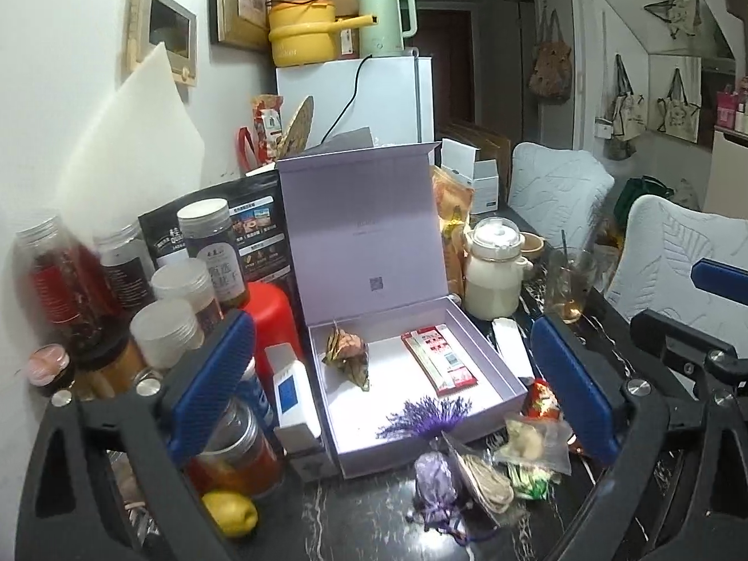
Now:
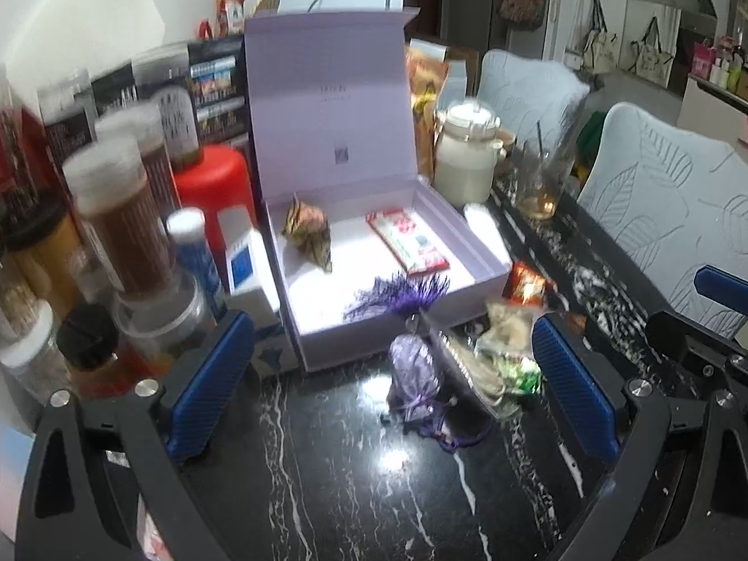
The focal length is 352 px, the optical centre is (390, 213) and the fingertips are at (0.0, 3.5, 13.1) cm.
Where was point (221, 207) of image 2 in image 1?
[268, 343]
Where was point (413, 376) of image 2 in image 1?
[433, 487]
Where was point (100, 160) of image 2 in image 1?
[163, 329]
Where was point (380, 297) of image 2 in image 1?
[409, 418]
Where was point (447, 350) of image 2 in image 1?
[463, 468]
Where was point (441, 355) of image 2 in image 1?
[458, 471]
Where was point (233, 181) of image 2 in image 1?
[278, 320]
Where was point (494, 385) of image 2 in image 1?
[503, 495]
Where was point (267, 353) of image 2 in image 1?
[310, 465]
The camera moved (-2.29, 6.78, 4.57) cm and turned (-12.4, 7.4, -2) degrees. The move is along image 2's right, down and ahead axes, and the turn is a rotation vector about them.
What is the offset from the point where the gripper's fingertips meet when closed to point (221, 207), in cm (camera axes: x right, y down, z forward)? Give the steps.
Match in image 1: (268, 343)
Lens distortion: too large to triangulate
Estimated depth ≈ 31.2 cm
Right of the camera ≈ -16.3 cm
Down from the camera ≈ -0.6 cm
From the fingertips = (right, down, depth) − fingertips = (-16.3, -0.6, 31.2) − (0.0, 3.5, 13.1) = (-16.3, -4.1, 18.1) cm
Between the fingers? no
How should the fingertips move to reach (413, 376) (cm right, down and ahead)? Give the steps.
Match in image 1: (433, 487)
Lens distortion: too large to triangulate
Estimated depth ≈ 26.6 cm
Right of the camera ≈ 1.9 cm
Down from the camera ≈ 13.4 cm
From the fingertips = (right, down, depth) − fingertips = (1.9, 13.4, 26.6) − (0.0, 3.5, 13.1) = (1.9, 9.9, 13.5) cm
Between the fingers? no
